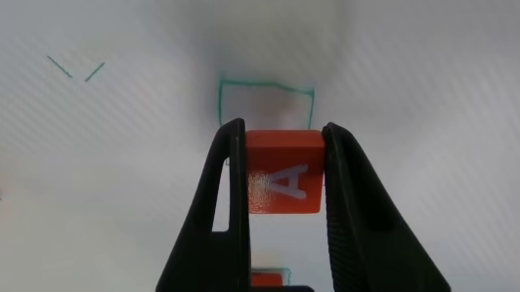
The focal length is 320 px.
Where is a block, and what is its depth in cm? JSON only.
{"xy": [283, 151], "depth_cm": 11.0}
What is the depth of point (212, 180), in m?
0.10
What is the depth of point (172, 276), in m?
0.07
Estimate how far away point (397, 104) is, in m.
0.14
